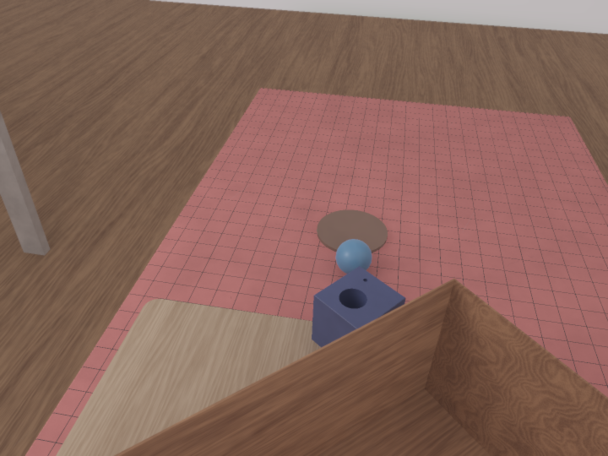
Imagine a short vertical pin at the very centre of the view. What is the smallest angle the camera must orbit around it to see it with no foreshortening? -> 37°
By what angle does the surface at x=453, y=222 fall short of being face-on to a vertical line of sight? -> 0°
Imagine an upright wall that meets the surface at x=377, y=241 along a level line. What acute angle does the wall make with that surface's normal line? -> 1°
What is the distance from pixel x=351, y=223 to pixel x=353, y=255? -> 10.2 cm
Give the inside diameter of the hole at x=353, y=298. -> 2.5 cm
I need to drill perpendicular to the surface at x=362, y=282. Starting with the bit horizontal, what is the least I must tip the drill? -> 87°
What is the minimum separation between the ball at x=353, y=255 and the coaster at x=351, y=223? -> 1.1 cm
